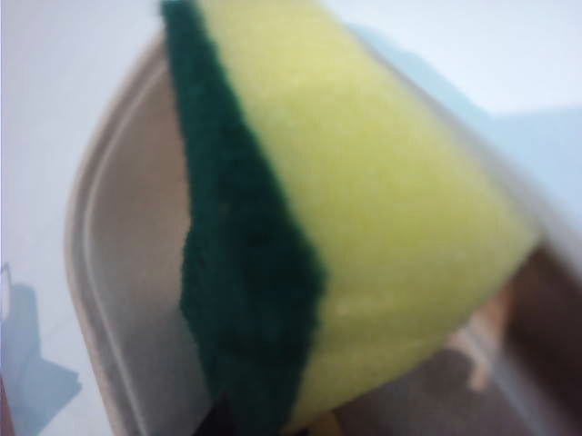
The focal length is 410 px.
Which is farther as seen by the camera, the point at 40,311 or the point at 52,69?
the point at 52,69

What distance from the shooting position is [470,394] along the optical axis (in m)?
0.110

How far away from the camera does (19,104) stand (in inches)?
11.88

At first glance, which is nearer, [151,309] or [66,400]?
[151,309]

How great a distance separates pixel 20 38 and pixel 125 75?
0.164 metres

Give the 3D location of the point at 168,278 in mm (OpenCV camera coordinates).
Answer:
(-57, 28, 187)

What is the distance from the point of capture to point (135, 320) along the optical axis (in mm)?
194

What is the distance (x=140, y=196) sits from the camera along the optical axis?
207 mm

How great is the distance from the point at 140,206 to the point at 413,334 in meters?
0.146

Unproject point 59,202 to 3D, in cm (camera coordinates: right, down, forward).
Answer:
(-14.1, -0.9, 24.8)

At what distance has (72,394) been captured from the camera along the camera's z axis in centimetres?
21.2

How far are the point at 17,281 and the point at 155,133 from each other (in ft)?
0.486

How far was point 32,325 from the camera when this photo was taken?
0.808 ft

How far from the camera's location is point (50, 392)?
0.737 feet

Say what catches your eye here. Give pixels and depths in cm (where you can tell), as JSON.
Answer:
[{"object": "box", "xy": [99, 273], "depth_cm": 21.5}, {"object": "sponge", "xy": [364, 208]}]

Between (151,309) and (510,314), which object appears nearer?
(510,314)

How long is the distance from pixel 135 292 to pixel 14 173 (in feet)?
0.546

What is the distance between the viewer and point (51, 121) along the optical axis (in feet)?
0.879
